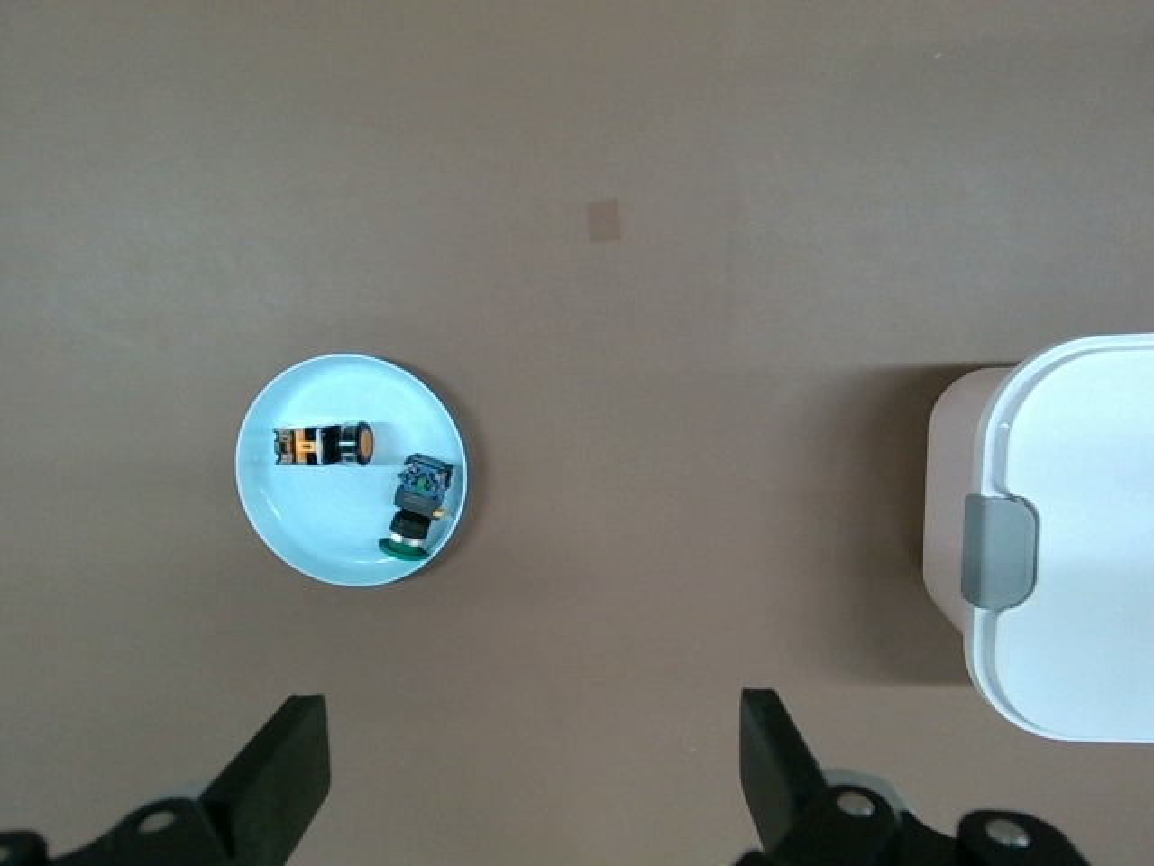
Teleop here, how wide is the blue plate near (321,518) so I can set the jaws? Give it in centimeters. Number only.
18.4

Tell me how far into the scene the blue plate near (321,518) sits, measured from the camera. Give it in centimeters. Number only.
57.0

